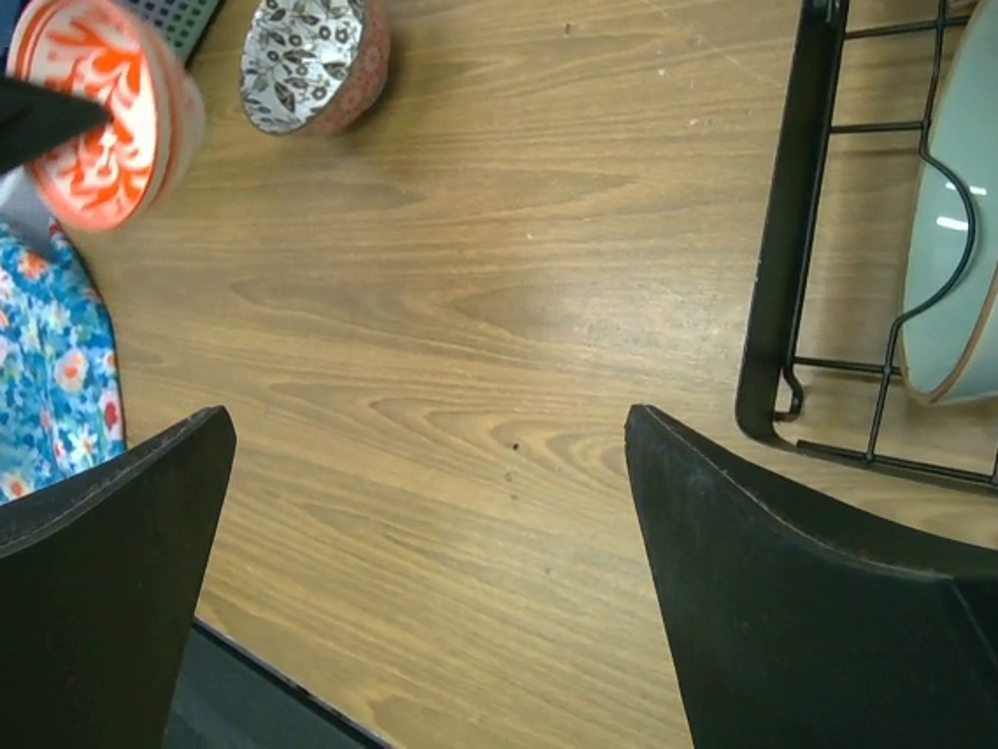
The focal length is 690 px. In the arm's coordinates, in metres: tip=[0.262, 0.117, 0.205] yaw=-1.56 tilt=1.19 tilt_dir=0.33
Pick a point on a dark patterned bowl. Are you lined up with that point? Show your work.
Dark patterned bowl: at (318, 39)
Where the gripper would land, going straight down: (714, 445)
Gap right in the image ≈ -0.234 m
Gap up in the image ≈ 0.282 m
Image right, in the arm's axes = (cos(yaw), sin(yaw)) = (cos(-1.56), sin(-1.56)) = (0.011, -1.000)
Image up, in the arm's axes = (-sin(yaw), cos(yaw)) = (1.000, 0.011)
Move = gap right × image right + gap up × image up = -0.234 × (0.011, -1.000) + 0.282 × (1.000, 0.011) = (0.279, 0.237) m
Goal = tip + move = (0.262, 0.117) + (0.279, 0.237) = (0.541, 0.354) m
Length of the move = √(0.279² + 0.237²) = 0.366 m
Lined up (within 0.02 m)? 0.366 ≥ 0.02, so no
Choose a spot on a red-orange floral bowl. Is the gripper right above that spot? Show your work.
Red-orange floral bowl: at (76, 42)
Where the gripper would land, going straight down: (714, 445)
Gap right in the image ≈ -0.224 m
Gap up in the image ≈ 0.191 m
Image right, in the arm's axes = (cos(yaw), sin(yaw)) = (cos(-1.56), sin(-1.56)) = (0.011, -1.000)
Image up, in the arm's axes = (-sin(yaw), cos(yaw)) = (1.000, 0.011)
Move = gap right × image right + gap up × image up = -0.224 × (0.011, -1.000) + 0.191 × (1.000, 0.011) = (0.189, 0.226) m
Goal = tip + move = (0.262, 0.117) + (0.189, 0.226) = (0.451, 0.343) m
Length of the move = √(0.189² + 0.226²) = 0.295 m
Lined up (within 0.02 m)? 0.295 ≥ 0.02, so no
